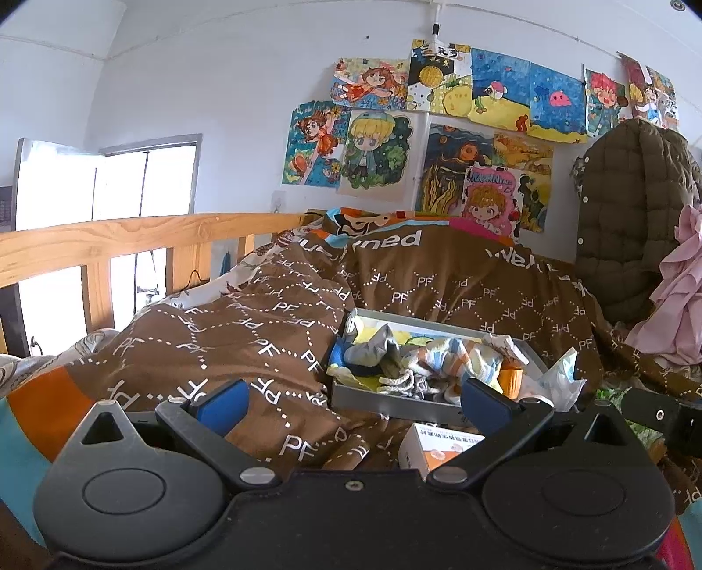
> I need to know which of the spot at pixel (510,297) and the spot at pixel (84,215) is farther from the camera.
The spot at pixel (84,215)
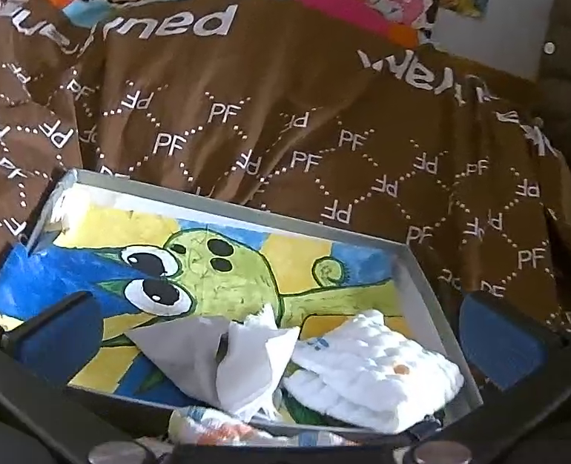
> I need to know which of the spot at pixel (82,429) and the spot at pixel (276,80) is farther from the camera.
The spot at pixel (276,80)
